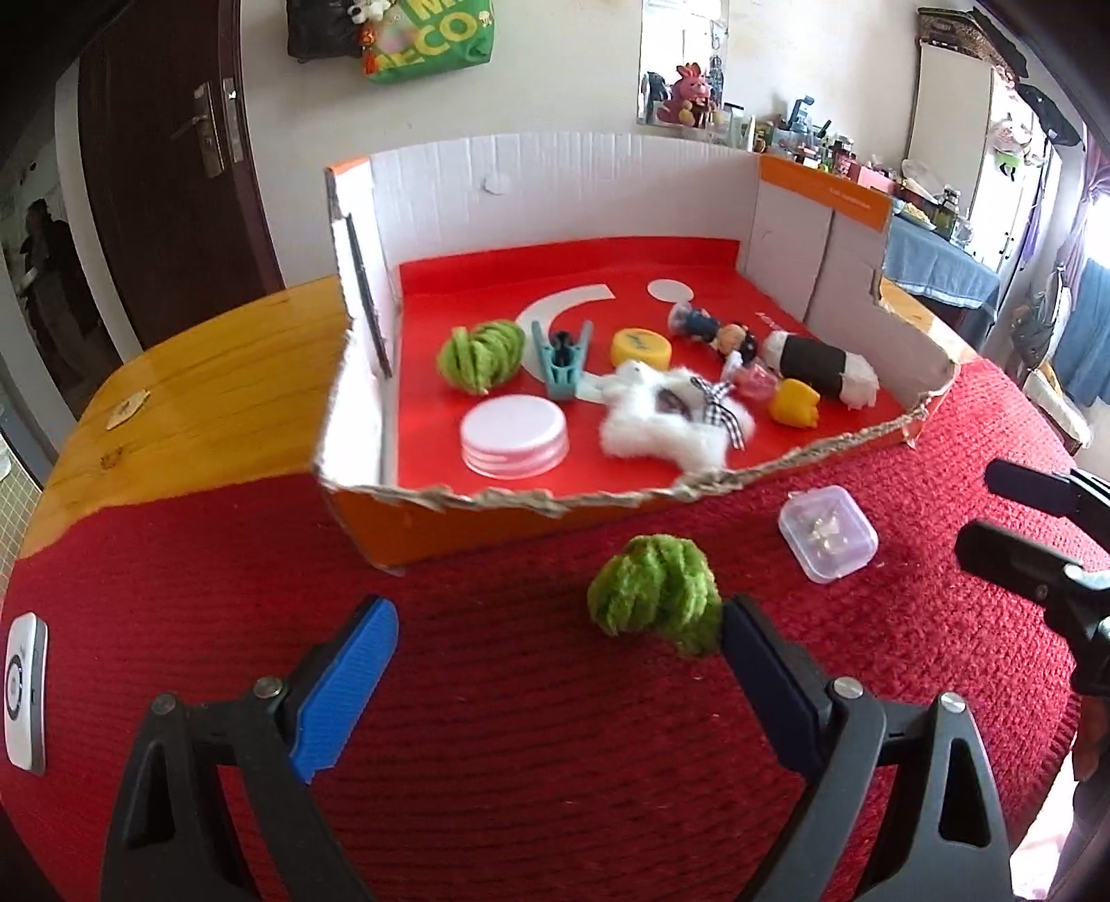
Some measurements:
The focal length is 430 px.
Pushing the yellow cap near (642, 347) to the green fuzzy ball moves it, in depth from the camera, closer
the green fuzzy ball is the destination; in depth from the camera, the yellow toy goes closer
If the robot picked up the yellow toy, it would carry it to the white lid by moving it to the left in the frame.
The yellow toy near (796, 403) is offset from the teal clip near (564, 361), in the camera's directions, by 9.0 cm to the right, 2.0 cm down and 3.1 cm back.
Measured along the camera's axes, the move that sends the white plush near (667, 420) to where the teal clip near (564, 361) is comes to 3.2 cm to the left, 3.1 cm up and 4.3 cm forward.
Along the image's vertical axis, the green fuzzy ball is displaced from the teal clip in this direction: down.
